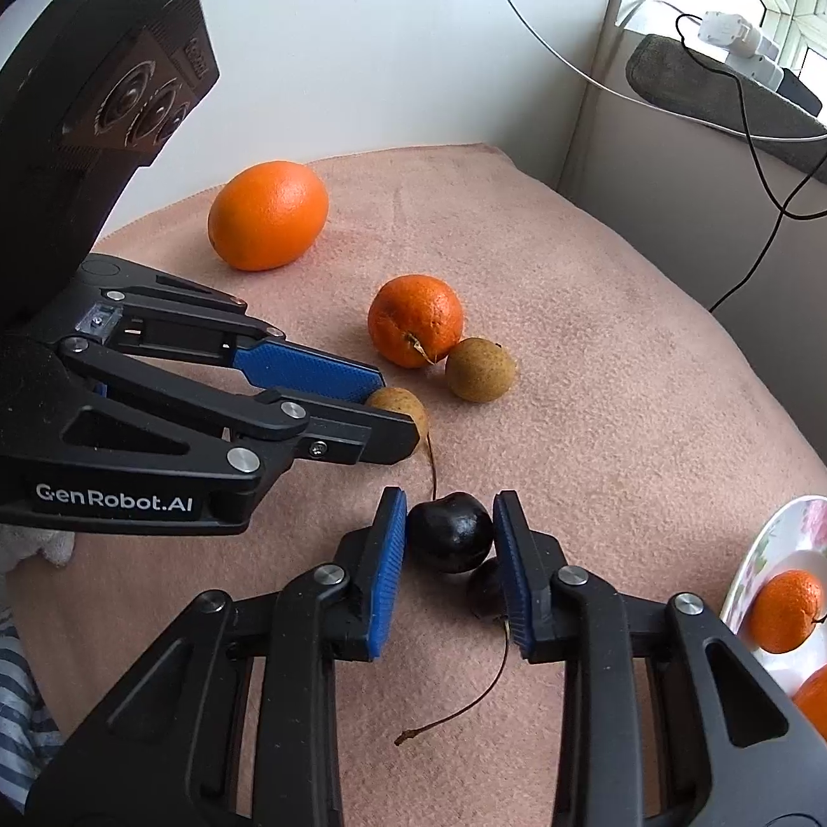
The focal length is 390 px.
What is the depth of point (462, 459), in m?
0.152
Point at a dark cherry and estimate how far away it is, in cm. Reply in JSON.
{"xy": [450, 532], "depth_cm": 11.3}
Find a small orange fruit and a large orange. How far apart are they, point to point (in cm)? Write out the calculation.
Small orange fruit: pixel (415, 317), depth ~ 15.4 cm
Large orange: pixel (267, 216), depth ~ 17.1 cm
Offset in the image plane ~ 10.1 cm
Depth offset = 17.1 - 15.4 = 1.7 cm
Total distance = sqrt(offset in the image plane**2 + depth offset**2) = sqrt(10.1**2 + 1.7**2) = 10.2 cm
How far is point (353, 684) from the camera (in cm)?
9.8
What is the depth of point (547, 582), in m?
0.076
